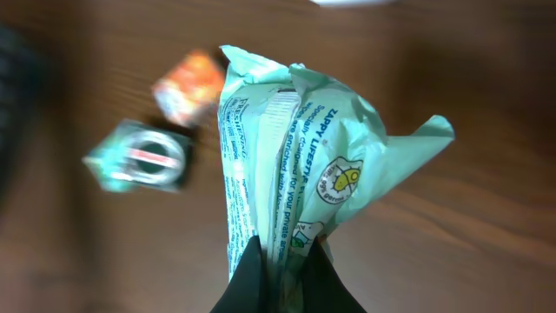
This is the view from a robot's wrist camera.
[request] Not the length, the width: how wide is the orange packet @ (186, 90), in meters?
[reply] 0.083 m.
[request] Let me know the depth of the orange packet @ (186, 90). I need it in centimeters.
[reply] 30.3 cm.
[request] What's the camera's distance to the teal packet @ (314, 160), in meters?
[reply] 0.077 m.
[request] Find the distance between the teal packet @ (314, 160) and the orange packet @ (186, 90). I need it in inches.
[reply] 10.2 in.
